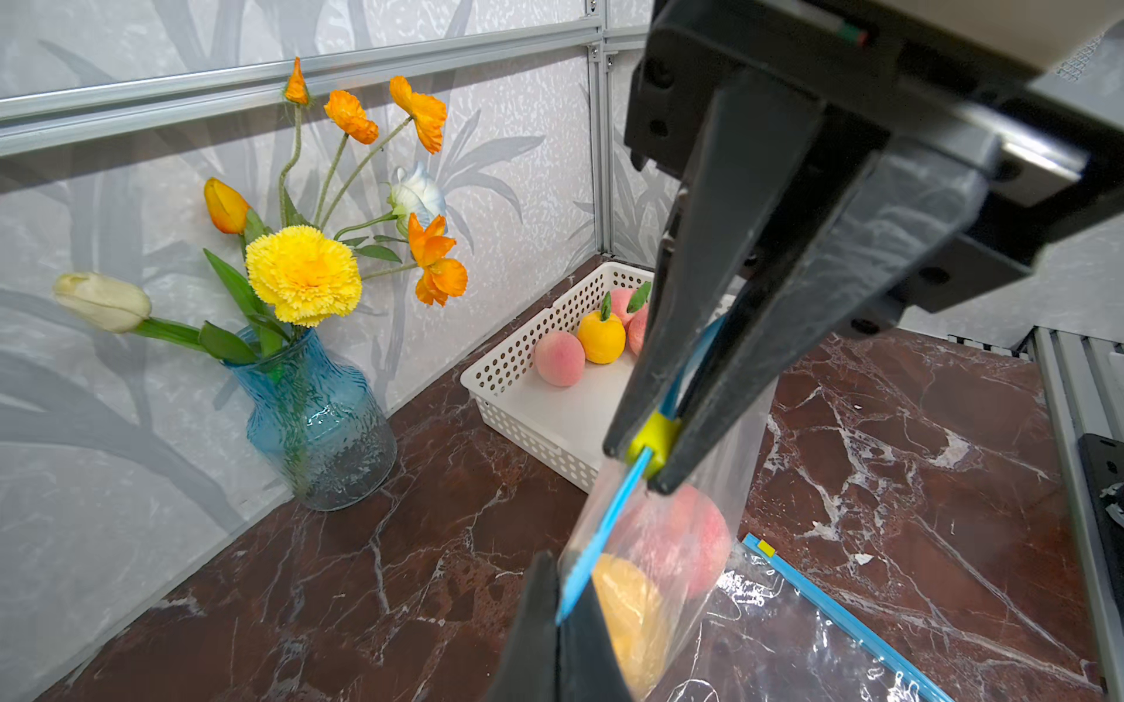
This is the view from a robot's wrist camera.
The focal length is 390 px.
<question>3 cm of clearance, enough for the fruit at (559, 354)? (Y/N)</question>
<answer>N</answer>
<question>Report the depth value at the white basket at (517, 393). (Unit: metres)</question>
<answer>About 0.574 m</answer>
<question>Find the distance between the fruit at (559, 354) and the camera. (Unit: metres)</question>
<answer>About 0.541 m</answer>
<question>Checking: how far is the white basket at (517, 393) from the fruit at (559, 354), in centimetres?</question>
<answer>About 8.8 cm</answer>
